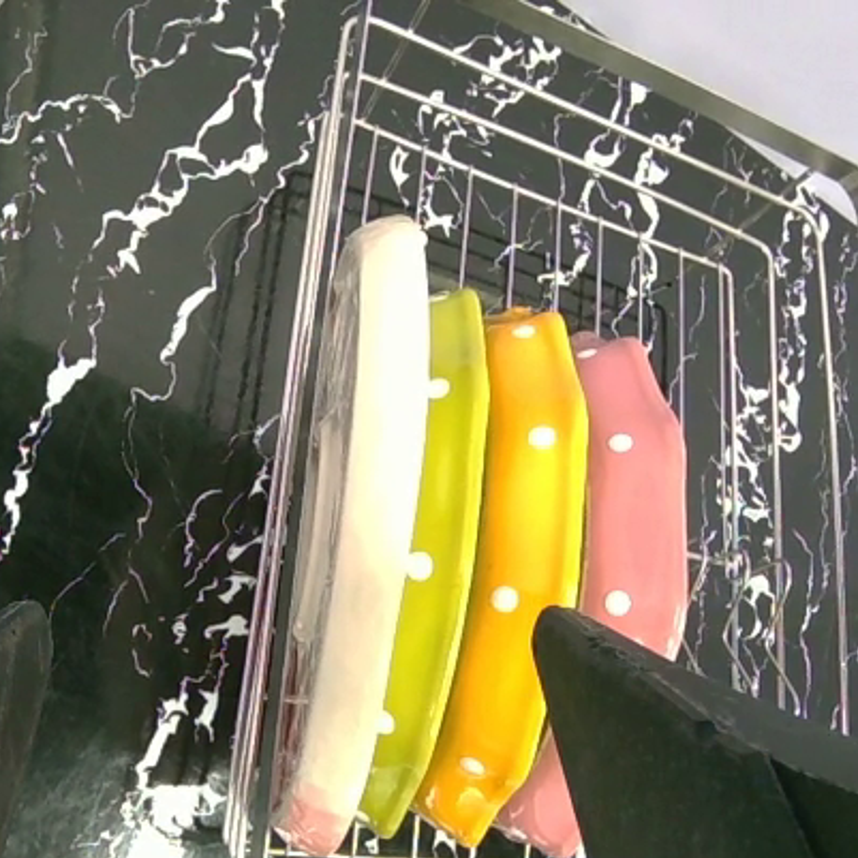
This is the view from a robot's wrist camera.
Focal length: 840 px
Please report the left/right offset of the orange plate at <527, 568> from the gripper. [cm] Looks like 6.0 cm right.
How much reach is still needed along the approach axis to get level with the lime-green plate at <461, 394> (cm)? 8.9 cm in the pointing direction.
Would the orange plate at <527, 568> remain out ahead of the end effector after it moves 10 cm forward? No
lateral delta fingertips to the lime-green plate at <461, 394>
[cm] About 4.2 cm right.
